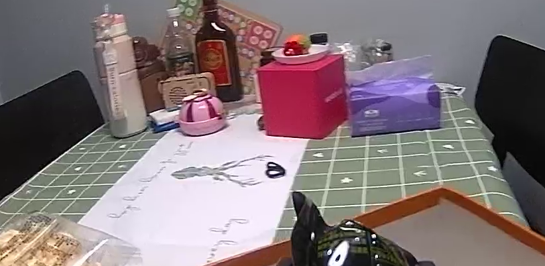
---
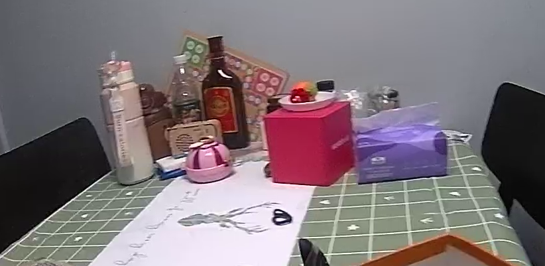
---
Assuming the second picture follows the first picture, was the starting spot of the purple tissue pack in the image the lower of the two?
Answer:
no
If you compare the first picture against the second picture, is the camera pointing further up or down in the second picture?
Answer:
up
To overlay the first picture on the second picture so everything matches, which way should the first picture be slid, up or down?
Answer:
down
